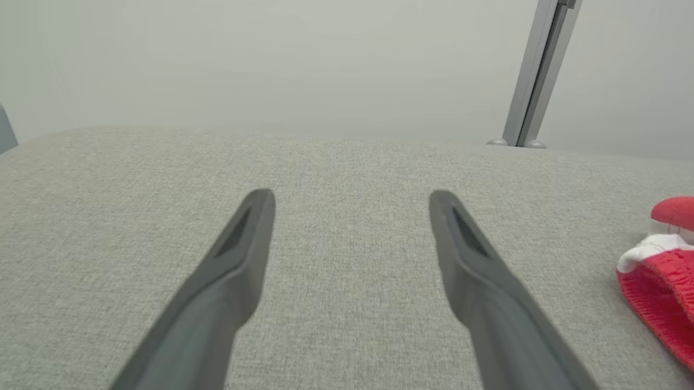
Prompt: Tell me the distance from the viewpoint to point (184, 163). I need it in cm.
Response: About 36.8 cm.

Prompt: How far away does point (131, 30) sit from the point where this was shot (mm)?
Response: About 681 mm.

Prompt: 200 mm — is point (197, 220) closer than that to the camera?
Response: No.

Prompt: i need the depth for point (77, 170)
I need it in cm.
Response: About 35.9 cm.

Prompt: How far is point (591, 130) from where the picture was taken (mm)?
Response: About 706 mm.

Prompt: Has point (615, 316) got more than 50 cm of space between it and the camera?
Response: No.

